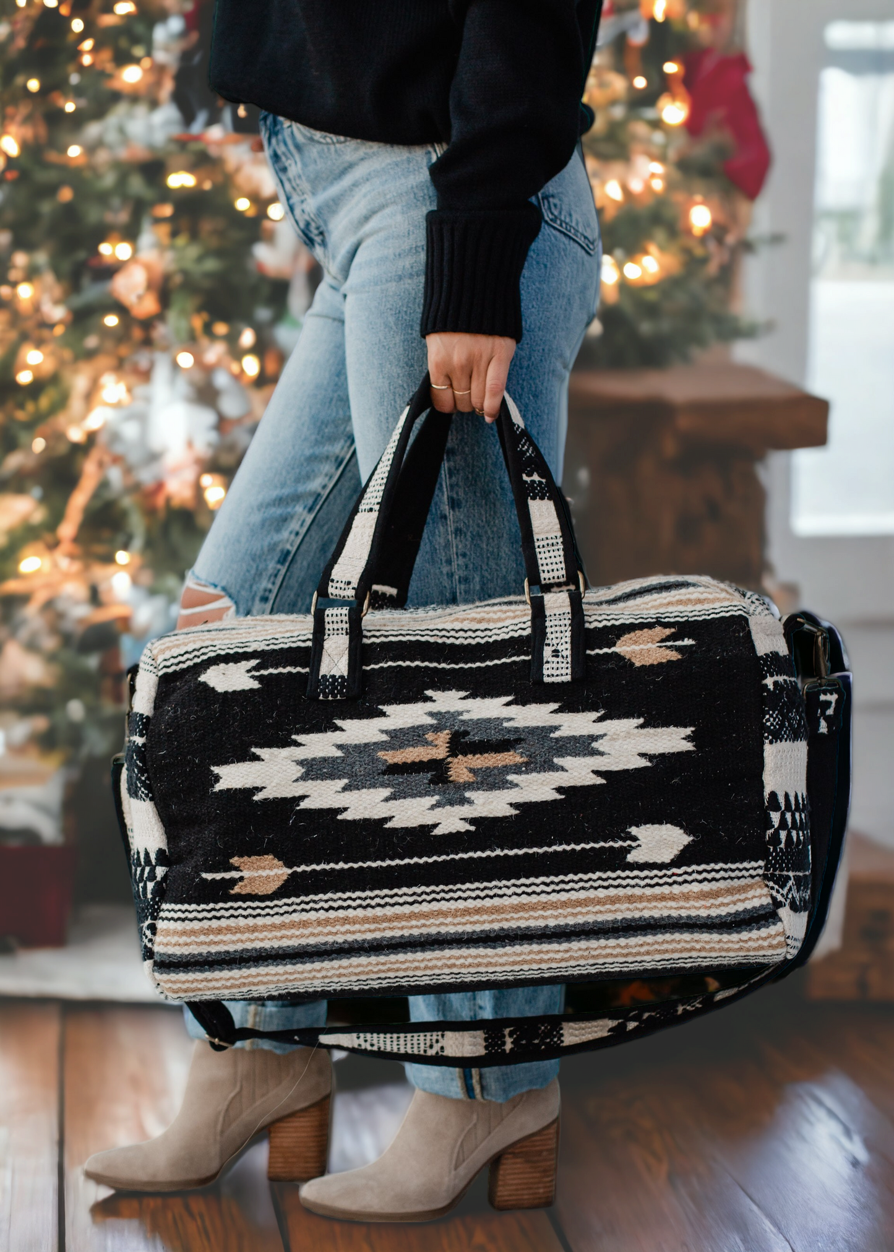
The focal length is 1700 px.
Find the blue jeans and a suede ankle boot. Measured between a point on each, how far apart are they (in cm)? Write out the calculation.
Blue jeans: pixel (359, 422), depth ~ 144.6 cm
Suede ankle boot: pixel (452, 1160), depth ~ 155.2 cm
Difference across the image ~ 66.6 cm
Depth difference = 155.2 - 144.6 = 10.6 cm
Total distance = sqrt(difference across the image**2 + depth difference**2) = sqrt(66.6**2 + 10.6**2) = 67.4 cm
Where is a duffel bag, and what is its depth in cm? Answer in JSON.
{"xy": [485, 784], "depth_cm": 134.9}
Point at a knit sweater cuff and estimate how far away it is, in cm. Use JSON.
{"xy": [477, 269], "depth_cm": 133.2}
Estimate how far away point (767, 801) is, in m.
1.356
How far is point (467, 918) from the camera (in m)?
1.357
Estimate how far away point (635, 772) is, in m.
1.347
